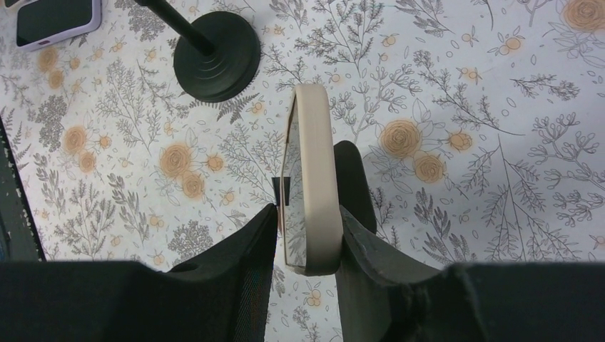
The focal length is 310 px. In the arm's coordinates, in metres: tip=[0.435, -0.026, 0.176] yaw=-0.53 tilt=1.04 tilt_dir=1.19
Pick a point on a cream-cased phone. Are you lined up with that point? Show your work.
Cream-cased phone: at (309, 210)
Going straight down, the gripper lands at: (349, 215)
Error right in the picture: about 0.012 m (as if seen from straight overhead; perspective puts the point's pixel left of the landing spot)
Error up in the picture: about 0.000 m
Picture right, in the arm's axes = (cos(yaw), sin(yaw)) = (cos(-0.53), sin(-0.53)) = (0.863, -0.506)
Picture up, in the arm's axes = (-sin(yaw), cos(yaw)) = (0.506, 0.863)
Move = error right * picture right + error up * picture up = 0.012 * (0.863, -0.506) + 0.000 * (0.506, 0.863) = (0.010, -0.006) m
Target = tip + move = (0.435, -0.026) + (0.010, -0.006) = (0.445, -0.032) m
Length of the move = sqrt(0.010^2 + (-0.006)^2) = 0.012 m
Lined up (within 0.02 m)? 0.012 < 0.02, so yes
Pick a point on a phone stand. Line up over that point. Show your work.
Phone stand: at (217, 51)
Going straight down, the gripper lands at: (349, 215)
Error right in the picture: about -0.145 m
Error up in the picture: about 0.190 m
Picture right, in the arm's axes = (cos(yaw), sin(yaw)) = (cos(-0.53), sin(-0.53)) = (0.863, -0.506)
Picture up, in the arm's axes = (-sin(yaw), cos(yaw)) = (0.506, 0.863)
Move = error right * picture right + error up * picture up = -0.145 * (0.863, -0.506) + 0.190 * (0.506, 0.863) = (-0.029, 0.237) m
Target = tip + move = (0.435, -0.026) + (-0.029, 0.237) = (0.406, 0.211) m
Length of the move = sqrt((-0.029)^2 + 0.237^2) = 0.239 m
Already lined up (within 0.02 m)? 0.239 >= 0.02, so no
